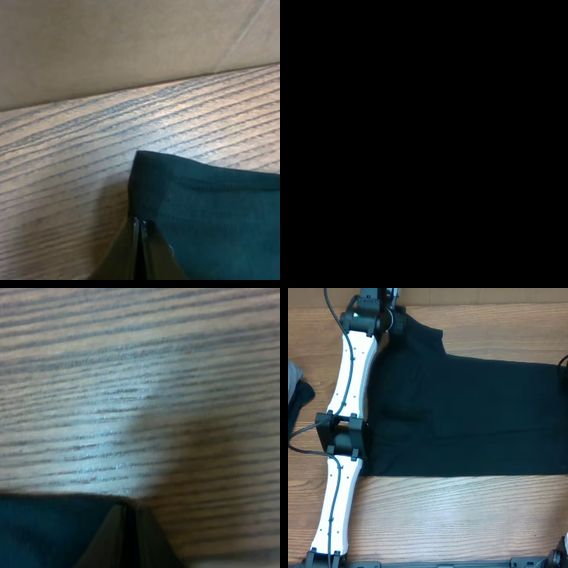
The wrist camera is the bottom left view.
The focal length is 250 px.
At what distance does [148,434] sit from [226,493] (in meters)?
0.038

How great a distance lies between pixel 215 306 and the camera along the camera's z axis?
0.101m

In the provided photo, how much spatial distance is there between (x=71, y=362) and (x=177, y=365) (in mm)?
43

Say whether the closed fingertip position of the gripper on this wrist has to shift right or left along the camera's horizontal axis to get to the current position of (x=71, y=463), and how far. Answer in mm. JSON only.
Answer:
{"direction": "left", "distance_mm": 24}

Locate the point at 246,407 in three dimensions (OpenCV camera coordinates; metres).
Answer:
(0.041, -0.008, 0.099)

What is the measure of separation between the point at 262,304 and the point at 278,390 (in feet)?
0.113

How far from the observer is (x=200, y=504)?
0.098 m

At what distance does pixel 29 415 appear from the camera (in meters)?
0.103

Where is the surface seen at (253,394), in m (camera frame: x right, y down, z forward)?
(0.044, -0.013, 0.099)

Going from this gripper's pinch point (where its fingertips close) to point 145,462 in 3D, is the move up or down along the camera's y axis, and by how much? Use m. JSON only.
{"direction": "up", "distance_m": 0.021}

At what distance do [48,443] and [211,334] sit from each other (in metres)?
0.079

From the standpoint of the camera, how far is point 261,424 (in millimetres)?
98

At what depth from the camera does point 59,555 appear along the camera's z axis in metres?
0.100

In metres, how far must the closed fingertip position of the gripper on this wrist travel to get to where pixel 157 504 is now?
0.012

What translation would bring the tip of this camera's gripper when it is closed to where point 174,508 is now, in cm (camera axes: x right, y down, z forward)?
(1.7, -0.3, 0.4)

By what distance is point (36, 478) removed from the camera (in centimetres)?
10.2

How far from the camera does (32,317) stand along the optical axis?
105mm

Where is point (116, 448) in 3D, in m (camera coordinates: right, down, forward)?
(-0.010, 0.008, 0.101)

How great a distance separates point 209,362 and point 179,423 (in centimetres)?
2.7

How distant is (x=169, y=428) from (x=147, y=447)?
1.2cm

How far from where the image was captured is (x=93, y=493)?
0.101 m

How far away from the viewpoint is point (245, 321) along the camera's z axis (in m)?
0.100
